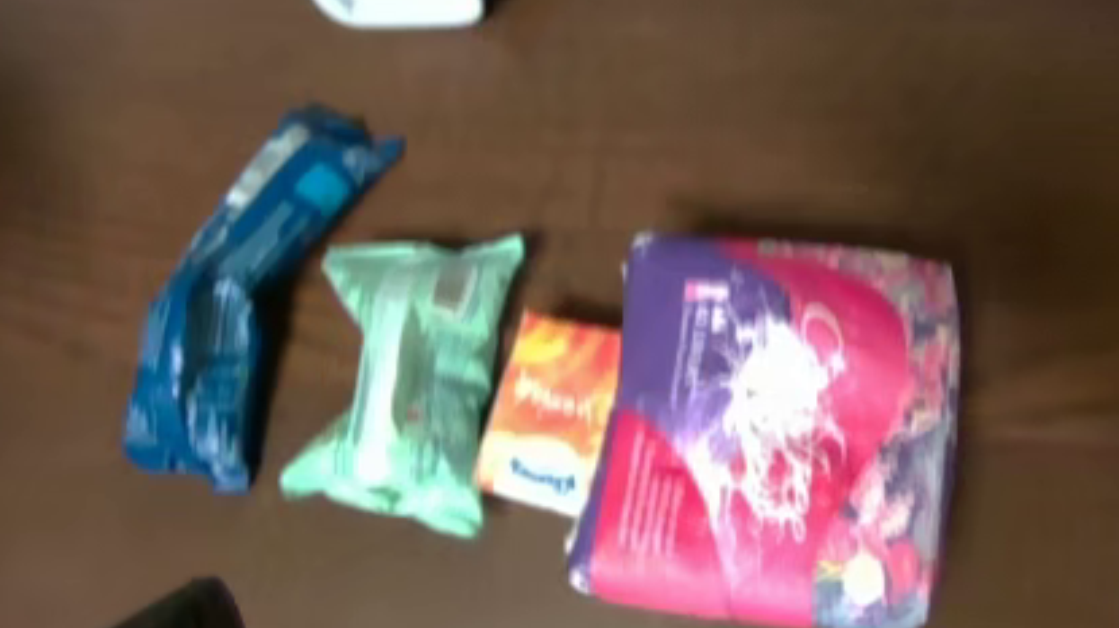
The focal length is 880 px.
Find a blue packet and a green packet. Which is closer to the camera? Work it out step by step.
Blue packet: at (322, 163), depth ≈ 38.8 cm
Green packet: at (386, 462), depth ≈ 32.9 cm
Depths: 32.9 < 38.8
Closer to the camera: green packet
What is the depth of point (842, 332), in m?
0.300
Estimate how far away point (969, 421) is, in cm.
33.8
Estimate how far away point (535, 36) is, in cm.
41.8
